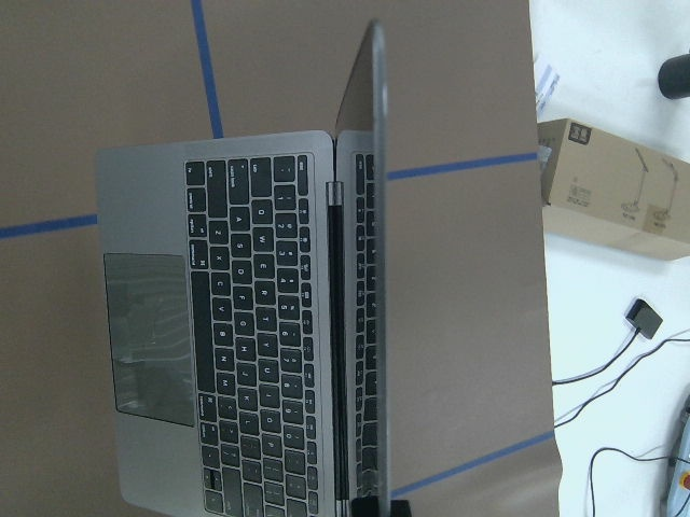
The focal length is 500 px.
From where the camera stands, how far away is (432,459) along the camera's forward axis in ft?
2.112

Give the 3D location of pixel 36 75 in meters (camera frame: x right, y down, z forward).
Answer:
(-0.276, -0.165, 0.445)

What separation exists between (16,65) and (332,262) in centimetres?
38.3

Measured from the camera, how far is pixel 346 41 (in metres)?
0.537

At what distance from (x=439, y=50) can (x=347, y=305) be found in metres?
0.459

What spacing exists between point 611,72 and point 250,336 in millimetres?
781

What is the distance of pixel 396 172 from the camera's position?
575 millimetres

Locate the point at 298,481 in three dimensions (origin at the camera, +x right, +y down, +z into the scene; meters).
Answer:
(-0.025, 0.119, 0.269)

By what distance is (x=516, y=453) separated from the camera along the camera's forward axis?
27.25 inches

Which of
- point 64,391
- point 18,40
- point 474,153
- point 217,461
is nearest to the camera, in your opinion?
point 217,461

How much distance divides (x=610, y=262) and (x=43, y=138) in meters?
0.834

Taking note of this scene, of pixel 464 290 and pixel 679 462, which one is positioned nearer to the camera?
pixel 464 290

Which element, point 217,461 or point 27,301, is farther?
point 27,301

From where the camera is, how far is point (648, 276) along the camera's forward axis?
88.6 centimetres

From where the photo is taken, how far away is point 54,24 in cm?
44.5

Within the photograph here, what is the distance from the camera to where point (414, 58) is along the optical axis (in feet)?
1.857

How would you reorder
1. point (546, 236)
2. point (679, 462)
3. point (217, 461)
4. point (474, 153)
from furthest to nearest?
point (679, 462) → point (546, 236) → point (474, 153) → point (217, 461)

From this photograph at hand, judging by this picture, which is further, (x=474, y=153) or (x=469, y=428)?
(x=469, y=428)

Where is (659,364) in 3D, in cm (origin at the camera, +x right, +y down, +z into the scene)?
(58.3, 19.3, 92.6)

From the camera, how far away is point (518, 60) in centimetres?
61.4

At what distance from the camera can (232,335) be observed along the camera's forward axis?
0.277m

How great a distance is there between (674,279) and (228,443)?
91.9 centimetres

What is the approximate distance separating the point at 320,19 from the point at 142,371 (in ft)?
1.320
